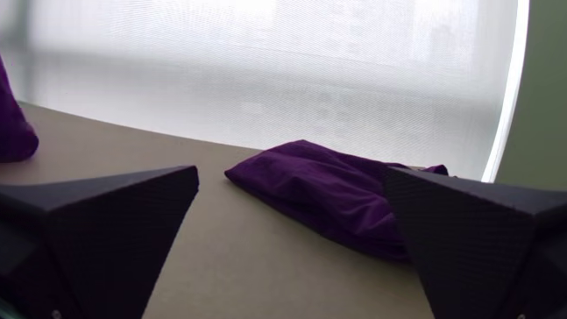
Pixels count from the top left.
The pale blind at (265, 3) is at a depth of 21.9 inches.
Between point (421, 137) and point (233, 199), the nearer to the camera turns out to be point (233, 199).
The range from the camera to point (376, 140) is 26.0 inches.
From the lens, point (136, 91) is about 25.2 inches away.
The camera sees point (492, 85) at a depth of 23.6 inches.
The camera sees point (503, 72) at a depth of 23.0 inches.
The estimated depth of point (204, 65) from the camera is 24.0 inches.
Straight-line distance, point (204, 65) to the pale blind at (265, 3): 7.4 inches.
